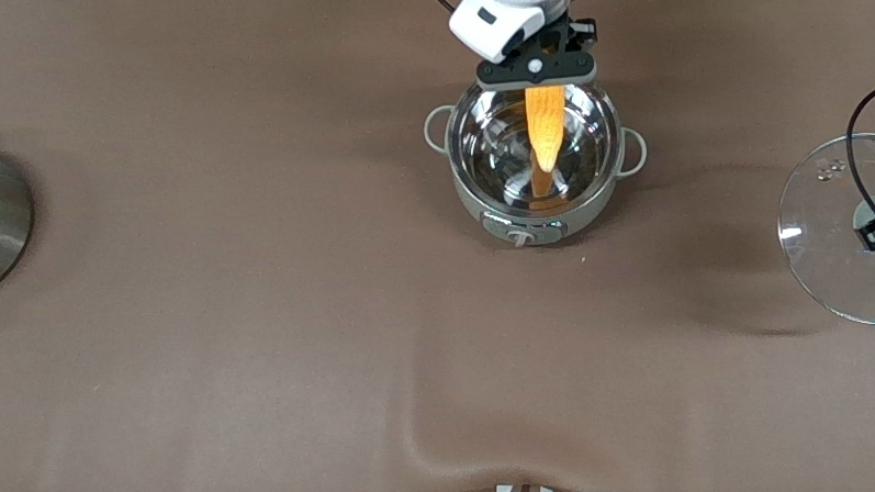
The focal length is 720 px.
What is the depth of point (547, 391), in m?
1.002
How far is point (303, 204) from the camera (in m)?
1.107
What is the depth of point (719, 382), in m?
1.003
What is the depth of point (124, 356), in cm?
103.2
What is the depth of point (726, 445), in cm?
97.7
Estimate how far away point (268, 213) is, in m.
1.102
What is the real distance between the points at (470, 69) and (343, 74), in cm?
20.9
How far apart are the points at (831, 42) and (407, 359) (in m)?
0.834
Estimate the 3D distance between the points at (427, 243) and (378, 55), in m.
0.330
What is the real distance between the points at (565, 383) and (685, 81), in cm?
50.5
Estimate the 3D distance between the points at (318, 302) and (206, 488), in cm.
27.7
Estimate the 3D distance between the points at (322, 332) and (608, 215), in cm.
45.1
